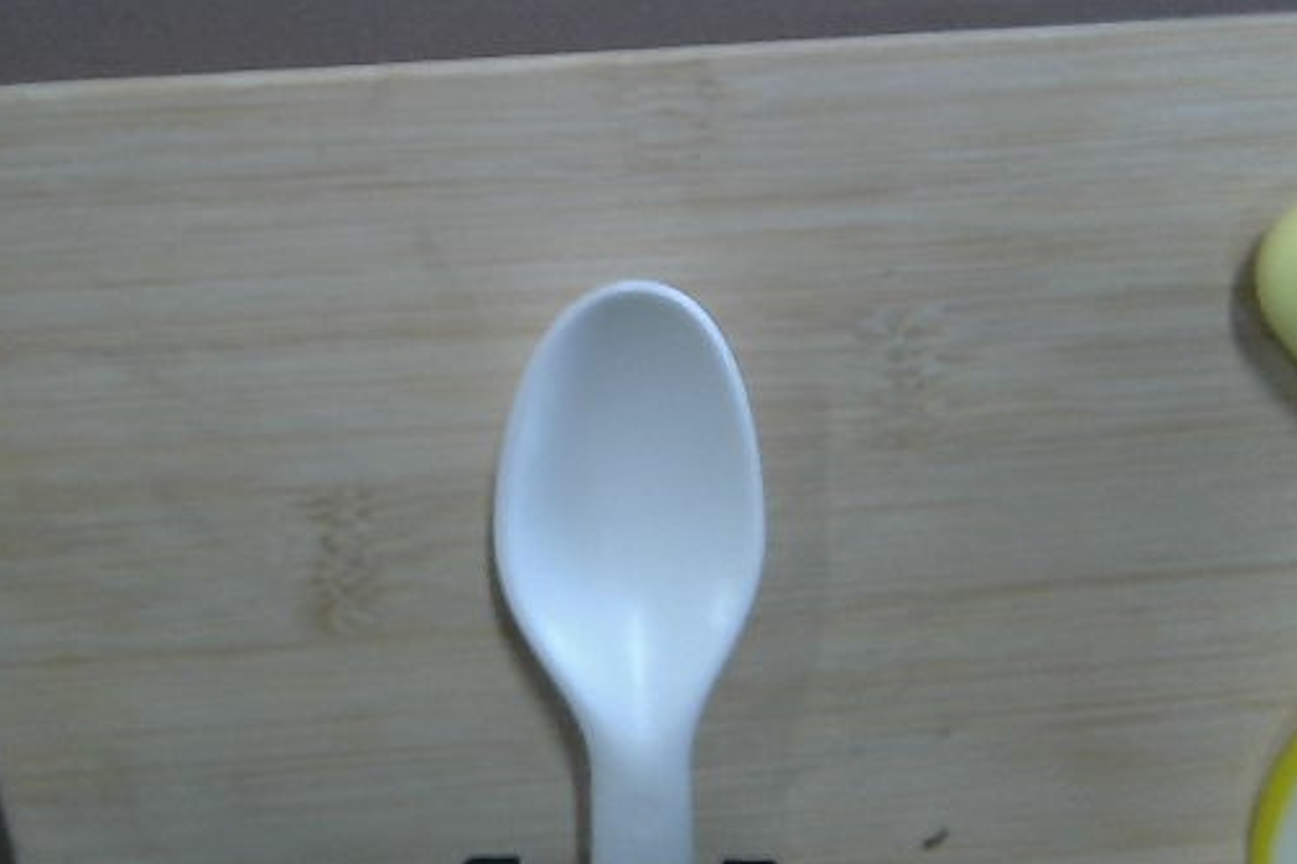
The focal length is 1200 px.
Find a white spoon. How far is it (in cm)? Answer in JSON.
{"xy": [629, 522], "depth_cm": 14.8}
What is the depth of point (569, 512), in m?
0.147
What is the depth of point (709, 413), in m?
0.148
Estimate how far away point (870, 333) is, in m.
0.156
